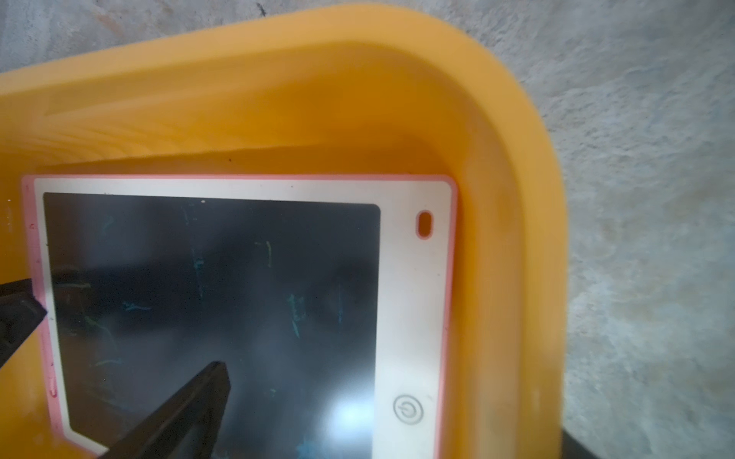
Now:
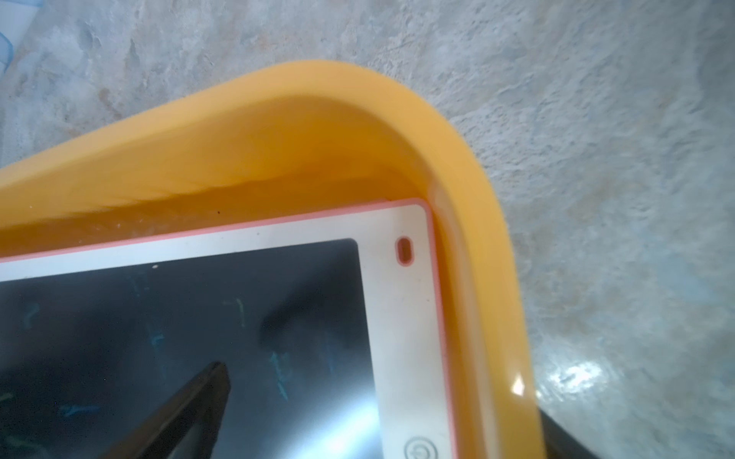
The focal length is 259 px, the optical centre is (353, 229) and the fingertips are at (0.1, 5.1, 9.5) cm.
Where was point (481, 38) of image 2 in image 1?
[623, 8]
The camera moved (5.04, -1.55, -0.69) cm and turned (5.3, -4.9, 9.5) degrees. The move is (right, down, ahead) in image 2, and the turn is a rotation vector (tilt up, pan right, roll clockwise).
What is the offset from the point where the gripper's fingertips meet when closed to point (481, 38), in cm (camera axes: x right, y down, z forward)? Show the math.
In image 1: (623, 8)
Lens distortion: small
Without the rotation = (623, 8) rotated by (-5.3, 4.9, -9.5) degrees = (608, -13)
Parallax in x = 608 - 481 = 127 px
Pixels from centre = 608 - 353 = 255 px
Depth = (focal length * move right - pixels from centre * move ahead) / parallax = (259 * 5.04 - 255 * (-0.69)) / 127 = (1305.36 - (-175.95)) / 127 = 1481.31 / 127 = 11.7 cm
Right of the camera: about 5.8 cm
Down from the camera: about -8.1 cm
Offset = (right, down, depth) - fingertips = (5.8, -8.1, 11.7) - (0.1, 5.1, 9.5) = (5.7, -13.2, 2.2) cm
Would closing now pinch that exact spot? no
